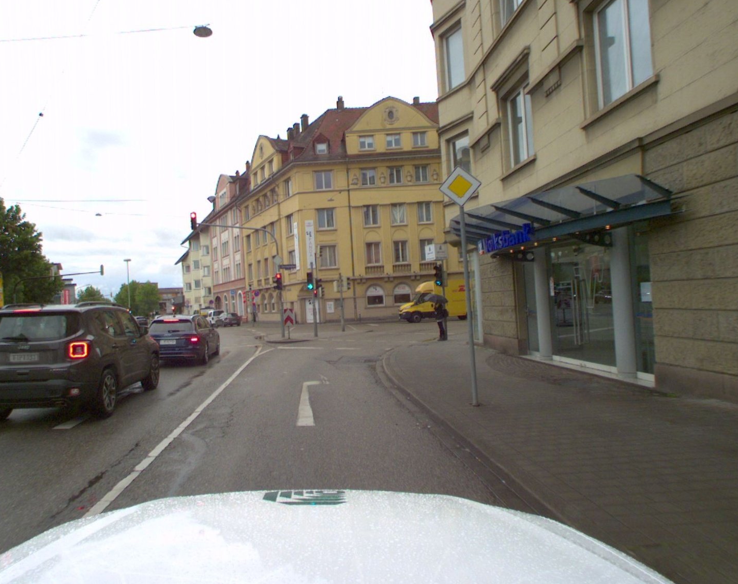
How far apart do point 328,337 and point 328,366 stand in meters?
10.7

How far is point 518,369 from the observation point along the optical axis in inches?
404

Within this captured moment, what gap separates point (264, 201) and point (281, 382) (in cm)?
4299

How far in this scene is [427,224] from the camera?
43802 mm

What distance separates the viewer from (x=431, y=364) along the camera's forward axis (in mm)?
11463

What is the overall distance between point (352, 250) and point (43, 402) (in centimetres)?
3769

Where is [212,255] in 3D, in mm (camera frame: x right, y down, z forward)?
(-22701, -5105, 69329)

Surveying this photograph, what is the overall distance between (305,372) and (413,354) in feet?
11.7

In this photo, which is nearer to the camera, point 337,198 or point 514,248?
point 514,248

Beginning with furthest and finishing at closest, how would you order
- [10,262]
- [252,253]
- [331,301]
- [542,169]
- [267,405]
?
[252,253] → [331,301] → [10,262] → [542,169] → [267,405]

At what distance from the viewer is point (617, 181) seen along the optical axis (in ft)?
28.0

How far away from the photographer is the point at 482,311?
15399mm

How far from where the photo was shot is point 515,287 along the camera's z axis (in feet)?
42.2

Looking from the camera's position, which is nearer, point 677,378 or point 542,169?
point 677,378

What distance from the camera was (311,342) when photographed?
1985 cm

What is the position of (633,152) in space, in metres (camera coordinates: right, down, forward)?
(3.86, -2.04, 8.19)

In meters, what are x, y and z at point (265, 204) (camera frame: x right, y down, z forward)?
(-10.91, -8.76, 50.41)

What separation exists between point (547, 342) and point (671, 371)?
13.0 ft

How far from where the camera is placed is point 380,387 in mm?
9104

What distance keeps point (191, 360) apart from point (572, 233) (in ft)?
30.6

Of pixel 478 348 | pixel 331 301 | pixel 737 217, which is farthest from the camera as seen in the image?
pixel 331 301

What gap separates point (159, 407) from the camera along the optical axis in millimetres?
7375
